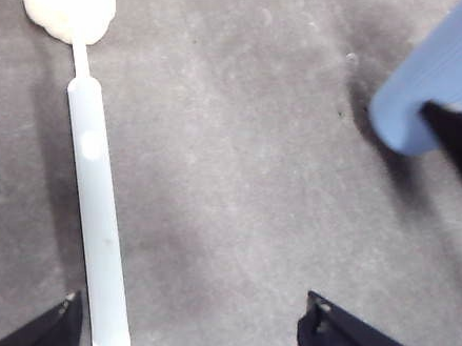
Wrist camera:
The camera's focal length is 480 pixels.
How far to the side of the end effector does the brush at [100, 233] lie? 50mm to the left, approximately.
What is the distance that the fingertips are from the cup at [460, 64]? Distance is 229mm.
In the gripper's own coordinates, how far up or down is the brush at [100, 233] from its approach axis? Go 27mm down.
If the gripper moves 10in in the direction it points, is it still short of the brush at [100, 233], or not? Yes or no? no
